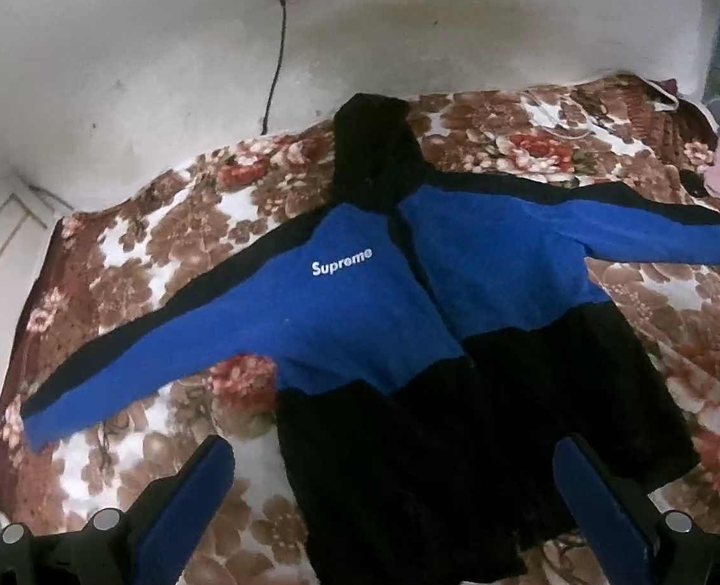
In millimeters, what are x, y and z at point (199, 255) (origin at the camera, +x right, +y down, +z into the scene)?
(-325, -80, 744)

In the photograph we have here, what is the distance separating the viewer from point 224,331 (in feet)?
1.887

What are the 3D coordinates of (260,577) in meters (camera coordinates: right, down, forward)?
(-0.117, 0.307, 0.337)

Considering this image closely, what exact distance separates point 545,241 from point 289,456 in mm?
489

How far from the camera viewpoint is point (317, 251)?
0.645 m

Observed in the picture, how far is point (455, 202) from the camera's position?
68.6 centimetres

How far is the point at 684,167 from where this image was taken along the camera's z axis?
695 mm

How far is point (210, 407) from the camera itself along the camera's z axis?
503mm

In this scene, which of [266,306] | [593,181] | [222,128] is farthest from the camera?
[222,128]

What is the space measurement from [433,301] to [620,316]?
0.892 ft

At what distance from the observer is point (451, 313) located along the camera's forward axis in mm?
530

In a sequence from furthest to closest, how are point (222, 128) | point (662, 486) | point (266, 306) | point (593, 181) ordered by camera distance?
point (222, 128)
point (593, 181)
point (266, 306)
point (662, 486)

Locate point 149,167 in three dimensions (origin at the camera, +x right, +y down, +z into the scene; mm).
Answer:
(-577, -350, 927)

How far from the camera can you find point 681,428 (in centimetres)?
31.9

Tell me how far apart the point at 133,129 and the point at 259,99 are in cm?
34.7

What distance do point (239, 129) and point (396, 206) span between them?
1.621 ft

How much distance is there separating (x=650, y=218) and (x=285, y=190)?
2.428ft

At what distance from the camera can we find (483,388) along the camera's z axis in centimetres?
43.6

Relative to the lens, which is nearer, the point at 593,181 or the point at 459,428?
the point at 459,428

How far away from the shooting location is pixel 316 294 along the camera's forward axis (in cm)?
58.9

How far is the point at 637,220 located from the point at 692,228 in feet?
0.473

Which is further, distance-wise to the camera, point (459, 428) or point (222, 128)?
point (222, 128)

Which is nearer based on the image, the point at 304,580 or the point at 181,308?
the point at 304,580
